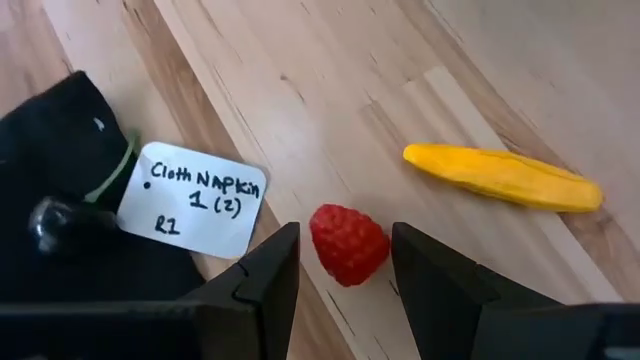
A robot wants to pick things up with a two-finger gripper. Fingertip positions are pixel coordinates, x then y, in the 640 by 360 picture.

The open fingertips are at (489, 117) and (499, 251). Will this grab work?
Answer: Yes

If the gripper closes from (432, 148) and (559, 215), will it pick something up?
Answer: No

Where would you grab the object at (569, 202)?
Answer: [[482, 229], [504, 131]]

